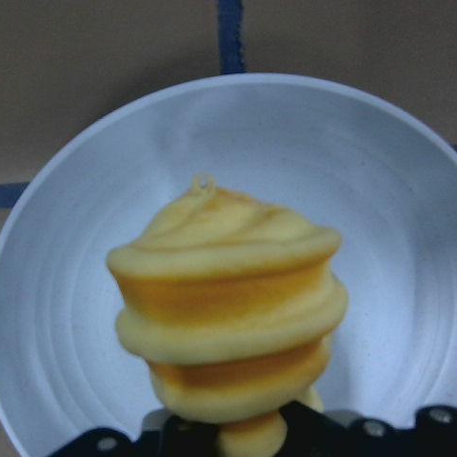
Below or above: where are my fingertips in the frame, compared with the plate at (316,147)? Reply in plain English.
The fingertips appear below the plate at (316,147) in the frame.
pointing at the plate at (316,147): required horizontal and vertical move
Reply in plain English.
Before approaching the plate at (316,147), the arm must first move 3.6 centimeters right and 8.7 centimeters up.
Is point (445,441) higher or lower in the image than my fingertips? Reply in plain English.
Point (445,441) is lower in the image.
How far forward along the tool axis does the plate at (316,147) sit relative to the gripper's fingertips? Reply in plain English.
For the fingertips to be even with the plate at (316,147), the arm must advance 1.6 centimeters.
